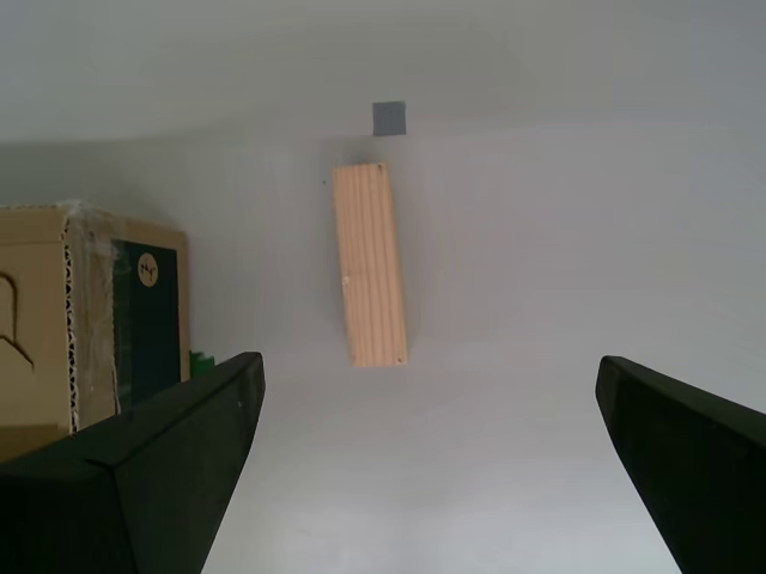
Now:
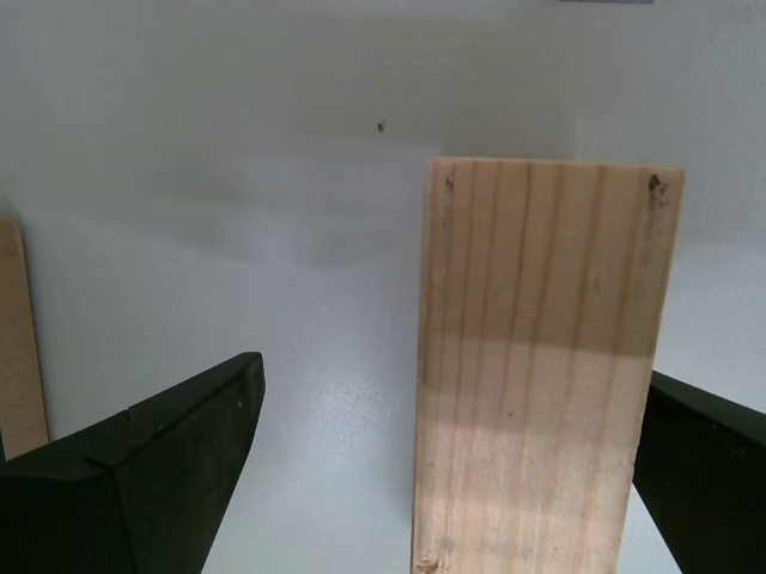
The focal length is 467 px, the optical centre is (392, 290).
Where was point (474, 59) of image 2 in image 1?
[353, 158]
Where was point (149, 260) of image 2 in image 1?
[240, 244]
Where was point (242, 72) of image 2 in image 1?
[276, 172]
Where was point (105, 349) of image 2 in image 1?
[220, 286]
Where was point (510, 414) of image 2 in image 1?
[358, 228]
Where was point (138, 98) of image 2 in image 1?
[238, 185]
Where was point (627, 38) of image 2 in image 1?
[401, 147]
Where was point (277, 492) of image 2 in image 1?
[296, 345]
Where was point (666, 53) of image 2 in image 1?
[413, 149]
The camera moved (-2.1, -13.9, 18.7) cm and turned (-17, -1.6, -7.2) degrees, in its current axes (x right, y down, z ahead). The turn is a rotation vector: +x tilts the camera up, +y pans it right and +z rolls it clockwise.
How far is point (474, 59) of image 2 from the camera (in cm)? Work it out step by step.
In image 1: (353, 158)
Lens distortion: small
Without the rotation = (353, 158) rotated by (17, 1.6, 7.2) degrees = (390, -14)
Parallax in x = 390 − 474 = -84 px
Pixels from centre = 390 − 392 = -2 px
Depth = (focal length × move right − pixels from centre × move ahead) ÷ parallax = (467 × (-2.1) − (-2) × 18.7) ÷ (-84) = (-980.7 − (-37.4)) ÷ (-84) = -943.3 ÷ (-84) = 11.2 cm
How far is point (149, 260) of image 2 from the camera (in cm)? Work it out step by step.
In image 1: (240, 244)
Lens distortion: small
Without the rotation = (240, 244) rotated by (17, 1.6, 7.2) degrees = (259, 77)
Parallax in y = 77 − 260 = -183 px
Pixels from centre = 77 − 290 = -213 px
Depth = (focal length × move down − pixels from centre × move ahead) ÷ parallax = (467 × (-13.9) − (-213) × 18.7) ÷ (-183) = (-6491.3 − (-3983.1)) ÷ (-183) = -2508.2 ÷ (-183) = 13.7 cm
